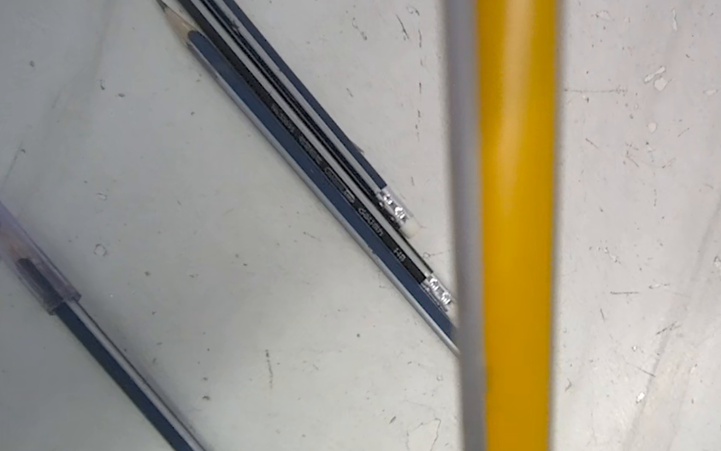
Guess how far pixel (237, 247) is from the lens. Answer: about 23.1 centimetres
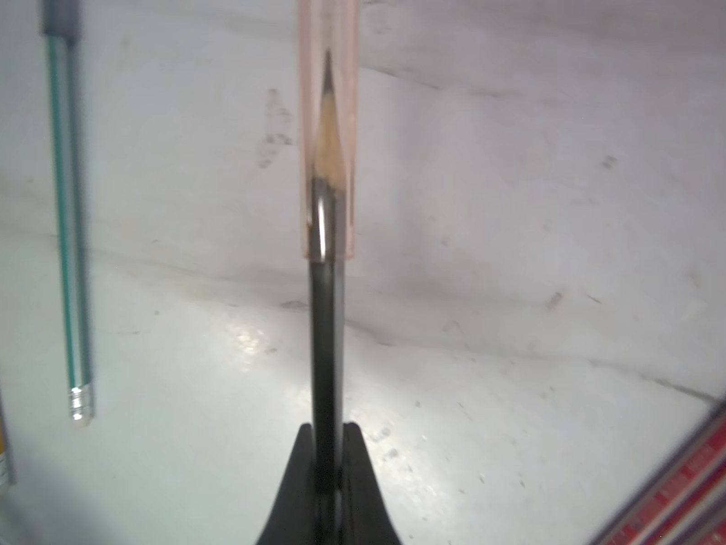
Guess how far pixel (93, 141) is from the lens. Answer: about 12.0 centimetres
